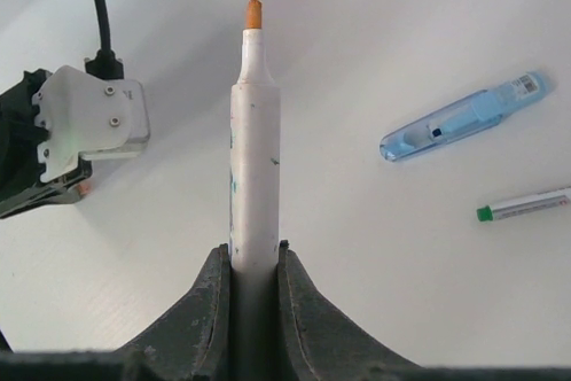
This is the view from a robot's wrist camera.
To centre the light blue cap at (460, 116) in the shot, which way should the camera pan, right or left?
Answer: right
Which side of the light blue cap at (460, 116) would you tap to send it away from the middle of the picture, left or right?
Answer: left
